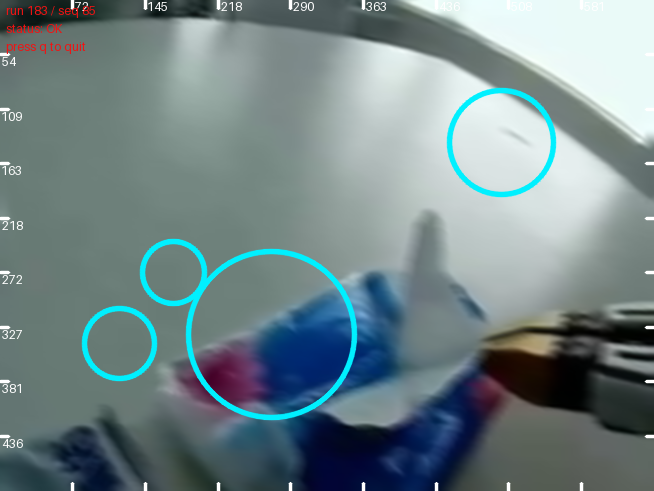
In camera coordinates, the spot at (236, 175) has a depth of 12.4 inches.
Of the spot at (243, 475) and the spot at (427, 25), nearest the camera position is the spot at (243, 475).
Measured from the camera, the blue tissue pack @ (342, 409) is 4.8 inches away.
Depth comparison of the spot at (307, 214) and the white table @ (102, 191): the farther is the spot at (307, 214).
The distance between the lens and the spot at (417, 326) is 5.9 inches.
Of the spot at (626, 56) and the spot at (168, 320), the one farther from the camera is the spot at (626, 56).
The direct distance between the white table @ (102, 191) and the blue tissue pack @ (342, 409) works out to 8.7 inches.
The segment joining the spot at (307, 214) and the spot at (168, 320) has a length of 5.2 inches.
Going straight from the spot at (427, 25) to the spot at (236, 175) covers 88.9 inches.
